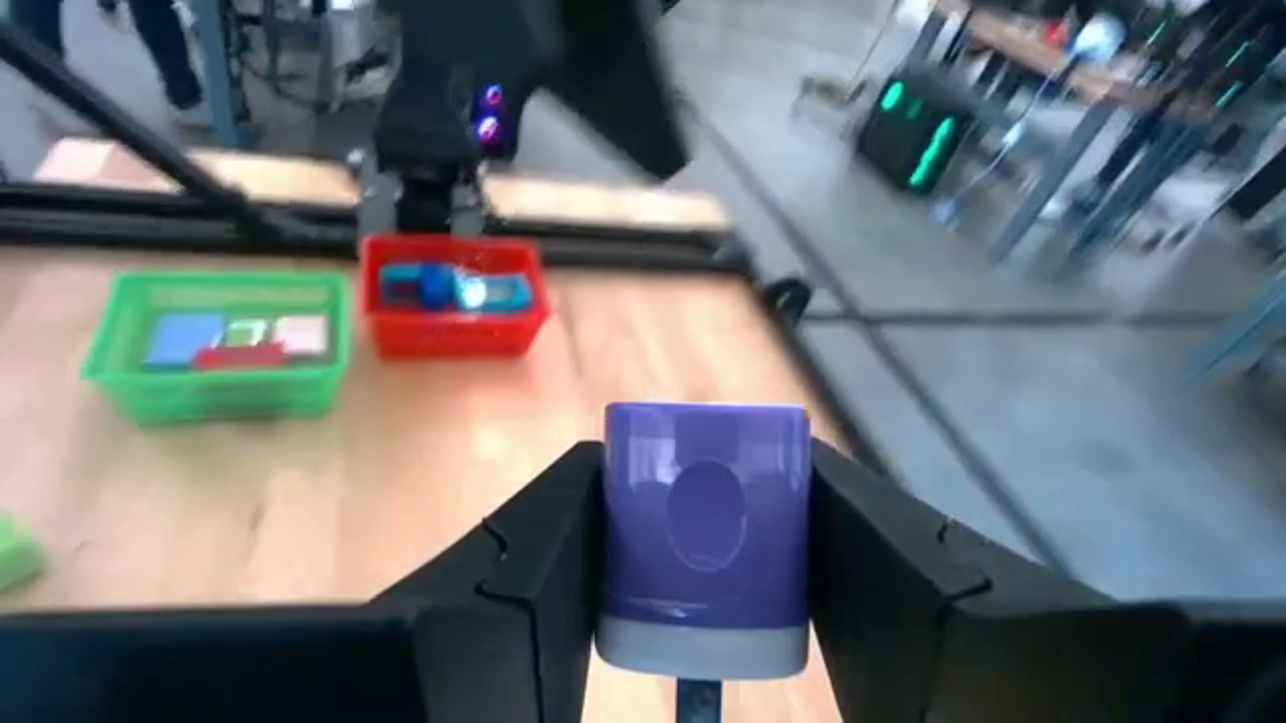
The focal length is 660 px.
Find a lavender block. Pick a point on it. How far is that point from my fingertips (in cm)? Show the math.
Where the fingertips would meet: pixel (703, 468), depth: about 10.9 cm
Lavender block: pixel (704, 517), depth: about 8.6 cm
Ahead = object depth - fingertip depth = 8.6 - 10.9 = -2.3 cm
Right of the fingertips: about -0.2 cm
Down from the fingertips: about 0.3 cm
Distance = sqrt(ahead^2 + right^2 + down^2) = sqrt((-2.3)^2 + (-0.2)^2 + 0.3^2) = 2.3 cm
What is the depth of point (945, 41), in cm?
363.8
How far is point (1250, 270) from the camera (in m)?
3.902
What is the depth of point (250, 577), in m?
0.393
